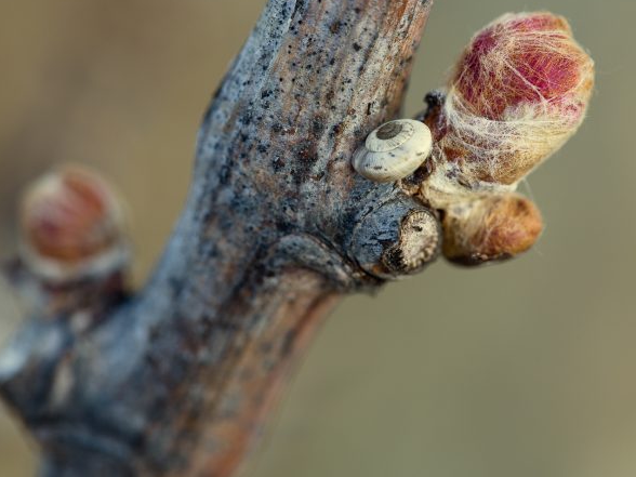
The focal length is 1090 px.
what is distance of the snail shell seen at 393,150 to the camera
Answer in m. 0.052
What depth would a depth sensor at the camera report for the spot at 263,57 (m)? 0.054
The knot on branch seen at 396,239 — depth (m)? 0.054
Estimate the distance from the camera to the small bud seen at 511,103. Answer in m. 0.053
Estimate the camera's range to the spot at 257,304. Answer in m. 0.062
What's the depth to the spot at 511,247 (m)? 0.057
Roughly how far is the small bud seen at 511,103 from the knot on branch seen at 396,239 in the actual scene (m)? 0.009
